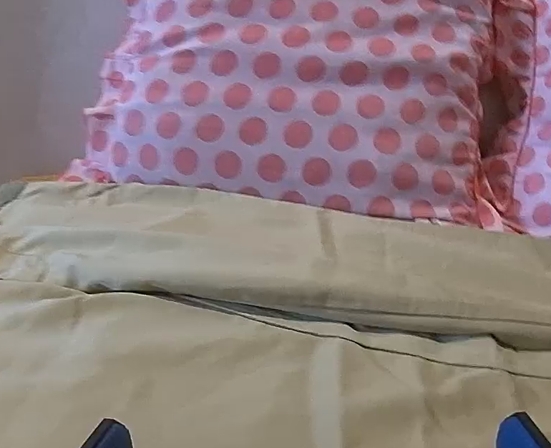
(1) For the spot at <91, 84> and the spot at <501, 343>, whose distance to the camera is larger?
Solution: The spot at <91, 84>
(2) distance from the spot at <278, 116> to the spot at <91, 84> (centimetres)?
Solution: 30.7 centimeters
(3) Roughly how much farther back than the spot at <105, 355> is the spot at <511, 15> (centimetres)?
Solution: 24.5 centimeters
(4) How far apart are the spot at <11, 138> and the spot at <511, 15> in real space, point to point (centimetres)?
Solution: 71.8 centimeters
